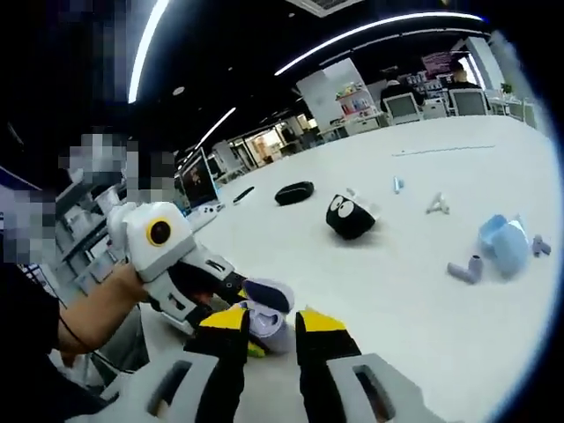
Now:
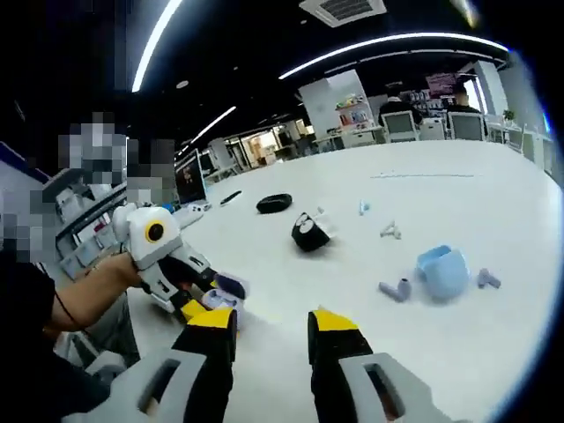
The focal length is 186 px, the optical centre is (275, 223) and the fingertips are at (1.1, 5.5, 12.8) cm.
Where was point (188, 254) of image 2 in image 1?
[204, 257]
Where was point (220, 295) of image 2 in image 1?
[254, 308]
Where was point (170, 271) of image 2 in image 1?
[183, 281]
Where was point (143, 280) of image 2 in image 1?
[150, 295]
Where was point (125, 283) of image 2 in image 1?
[131, 298]
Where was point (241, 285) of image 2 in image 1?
[282, 294]
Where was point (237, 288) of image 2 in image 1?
[277, 298]
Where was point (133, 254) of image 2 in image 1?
[134, 263]
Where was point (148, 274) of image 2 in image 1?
[156, 287]
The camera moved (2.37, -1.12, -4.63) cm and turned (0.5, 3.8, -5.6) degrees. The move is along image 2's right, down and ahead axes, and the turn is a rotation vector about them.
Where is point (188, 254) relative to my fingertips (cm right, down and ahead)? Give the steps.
In image 1: (204, 257)
Lens distortion: small
Corrected for the turn = (204, 257) rotated by (-0.5, -3.8, 5.6) degrees = (186, 252)
Parallax in x = 186 − 188 = -2 px, too small to triangulate
Depth ≈ 22.8 cm
Right of the camera ≈ -11.6 cm
Down from the camera ≈ 4.1 cm
From the fingertips = (right, down, depth) − fingertips = (-11.6, 4.1, 22.8) − (1.1, 5.5, 12.8) = (-12.7, -1.4, 10.0) cm
Would closing now pinch that exact spot? no
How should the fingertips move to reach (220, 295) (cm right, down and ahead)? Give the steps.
In image 1: (254, 308)
Lens distortion: too large to triangulate
Depth ≈ 17.5 cm
Right of the camera ≈ -5.5 cm
Down from the camera ≈ 7.4 cm
From the fingertips = (right, down, depth) − fingertips = (-5.5, 7.4, 17.5) − (1.1, 5.5, 12.8) = (-6.6, 1.9, 4.7) cm
Would closing now pinch that exact spot? no
